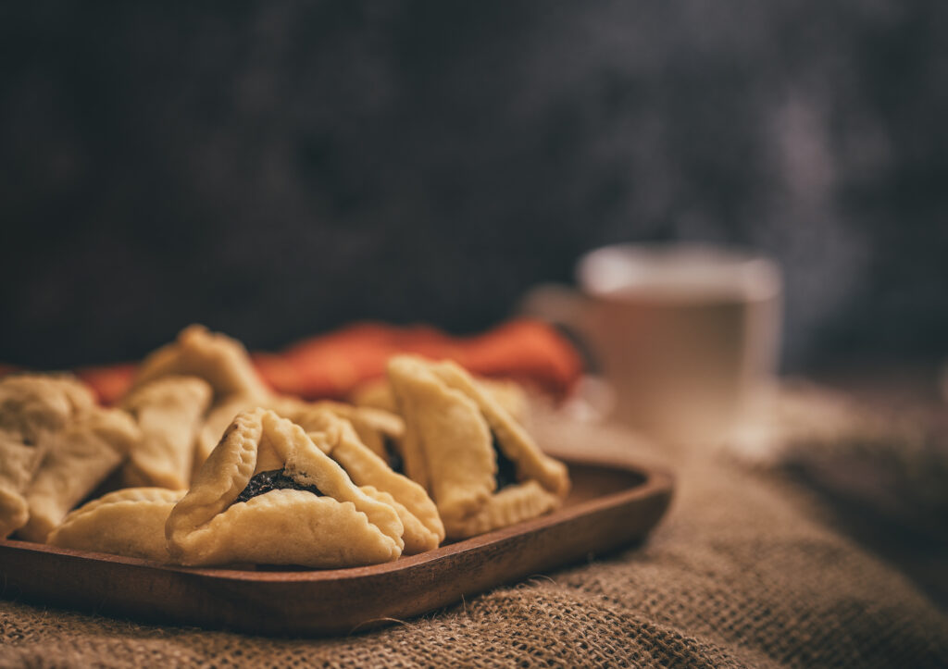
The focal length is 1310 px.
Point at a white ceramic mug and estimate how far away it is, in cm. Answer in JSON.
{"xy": [675, 333], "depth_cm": 61.9}
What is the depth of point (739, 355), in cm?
62.3
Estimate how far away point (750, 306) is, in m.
0.617
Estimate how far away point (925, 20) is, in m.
0.890
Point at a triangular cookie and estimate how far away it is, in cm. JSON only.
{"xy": [279, 505], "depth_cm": 34.4}
